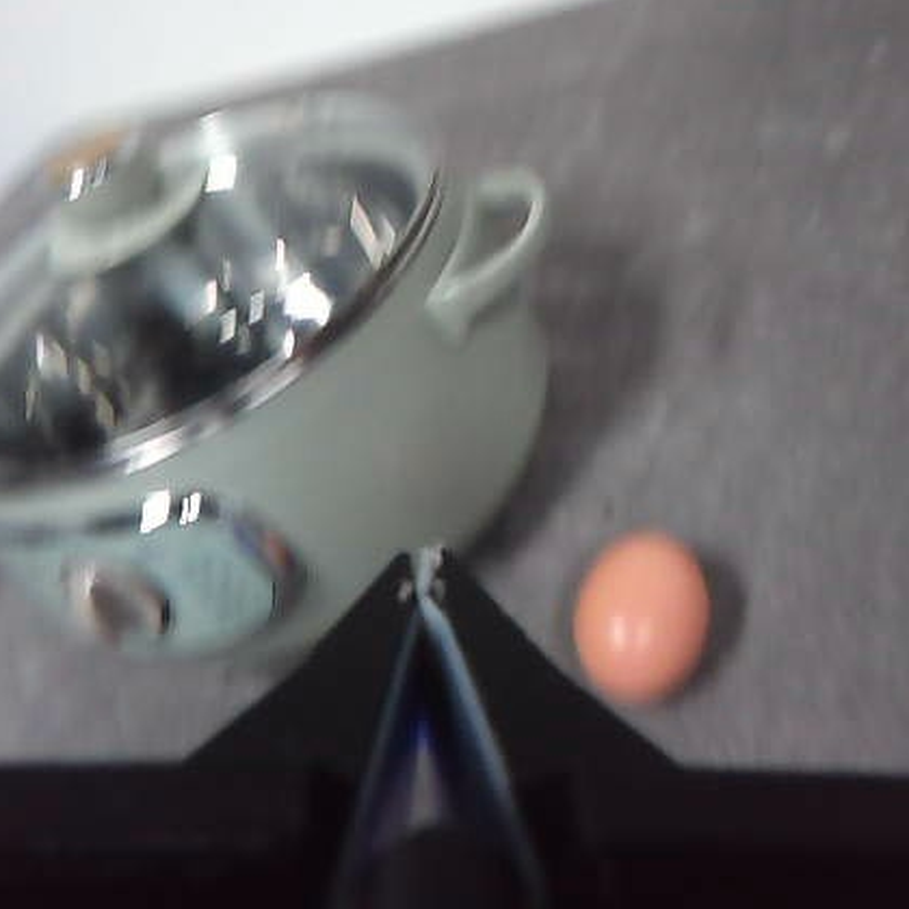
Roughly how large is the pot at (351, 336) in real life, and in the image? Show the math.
True size ≈ 24.4 cm
Edges: (117, 645), (372, 103)
Size in pixels = √((372 - 117)² + (645 - 103)²) = 599 px
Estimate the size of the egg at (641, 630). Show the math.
True size ≈ 5.8 cm
Edges: (641, 533), (641, 702)
Size in pixels = 702 - 533 = 169 px
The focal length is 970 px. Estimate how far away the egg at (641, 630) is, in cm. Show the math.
Depth = focal length × true size / size in pixels = 970 × 5.8 / 169 = 33.3 cm
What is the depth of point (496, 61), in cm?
76.0
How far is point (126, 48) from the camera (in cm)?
99.5
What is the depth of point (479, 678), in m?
0.094
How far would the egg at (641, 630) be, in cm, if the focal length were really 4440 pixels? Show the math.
Depth = focal length × true size / size in pixels = 4440 × 5.8 / 169 = 152.4 cm
